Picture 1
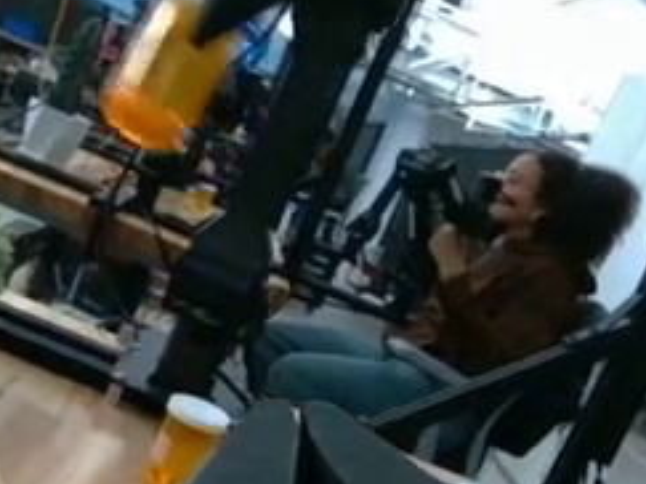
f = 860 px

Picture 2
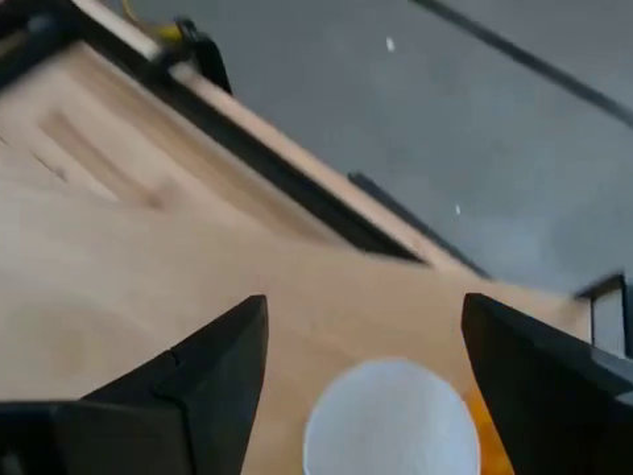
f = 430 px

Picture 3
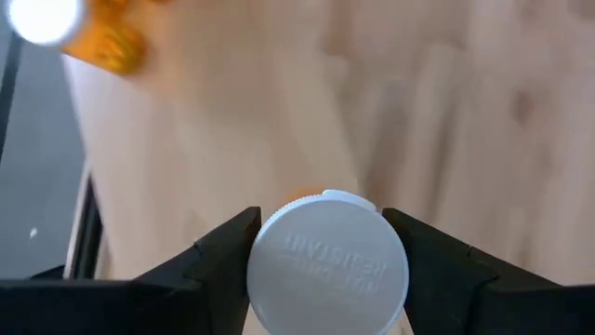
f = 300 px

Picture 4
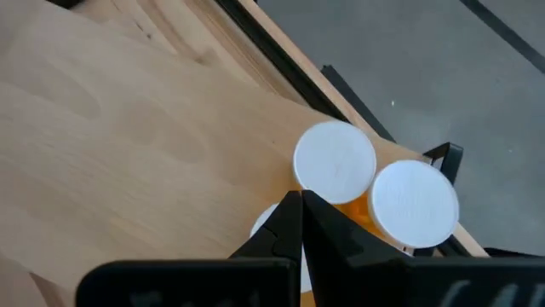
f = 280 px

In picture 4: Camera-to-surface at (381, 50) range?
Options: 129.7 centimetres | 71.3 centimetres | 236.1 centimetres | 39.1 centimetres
129.7 centimetres
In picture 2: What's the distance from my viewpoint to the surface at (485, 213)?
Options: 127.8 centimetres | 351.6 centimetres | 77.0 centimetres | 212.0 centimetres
127.8 centimetres
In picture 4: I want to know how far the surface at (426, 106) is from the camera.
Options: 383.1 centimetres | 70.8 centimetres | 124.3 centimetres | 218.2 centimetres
124.3 centimetres
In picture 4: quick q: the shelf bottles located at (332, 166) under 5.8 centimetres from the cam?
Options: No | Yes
No
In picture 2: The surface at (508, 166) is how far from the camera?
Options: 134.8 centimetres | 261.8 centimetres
134.8 centimetres
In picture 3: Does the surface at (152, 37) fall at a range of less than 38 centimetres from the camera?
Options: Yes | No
Yes
